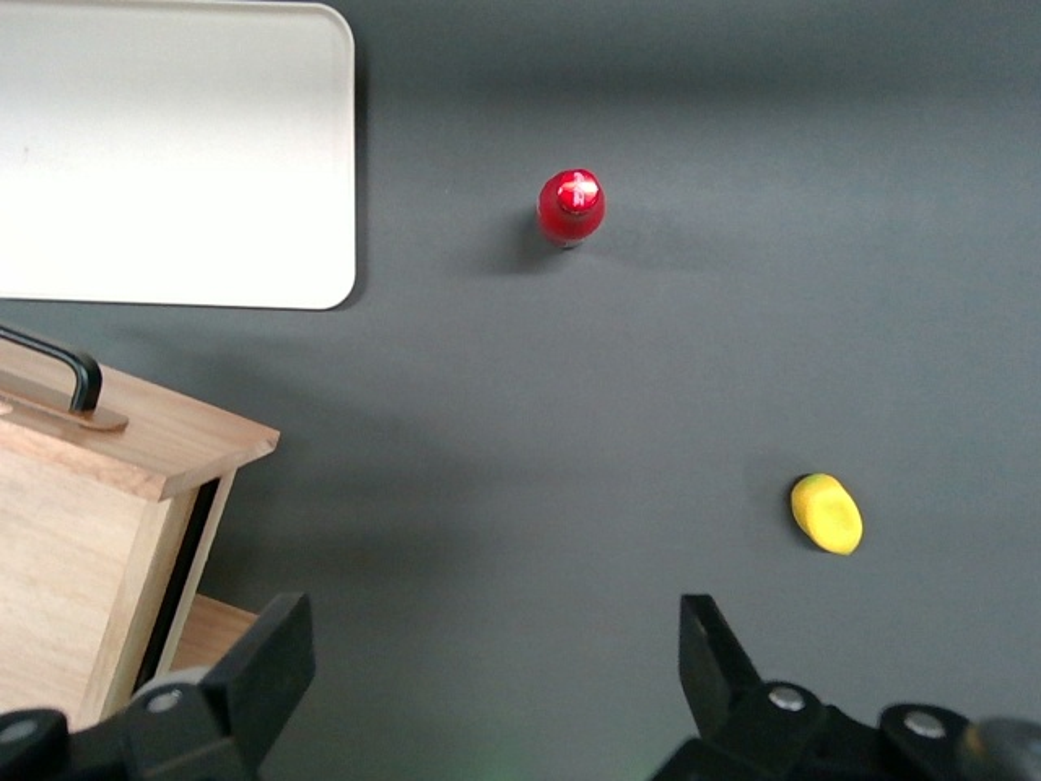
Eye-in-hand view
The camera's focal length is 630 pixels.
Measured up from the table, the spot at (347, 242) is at 0 mm.
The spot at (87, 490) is 211 mm above the table.
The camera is 610 mm above the table.
